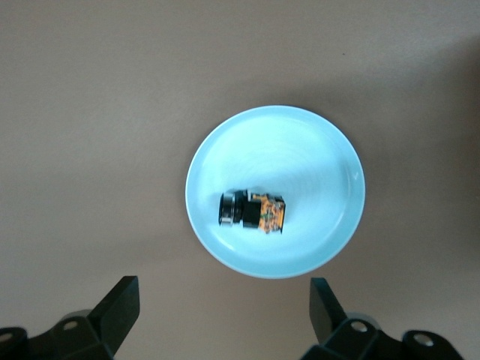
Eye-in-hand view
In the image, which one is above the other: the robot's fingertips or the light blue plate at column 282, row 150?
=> The light blue plate at column 282, row 150
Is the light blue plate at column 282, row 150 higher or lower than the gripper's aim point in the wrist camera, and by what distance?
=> Up: 3.3in
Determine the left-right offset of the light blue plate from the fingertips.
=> Right: 2.0in
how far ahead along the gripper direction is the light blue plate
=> Roughly 5.8in
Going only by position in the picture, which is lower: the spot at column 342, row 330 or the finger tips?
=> The spot at column 342, row 330
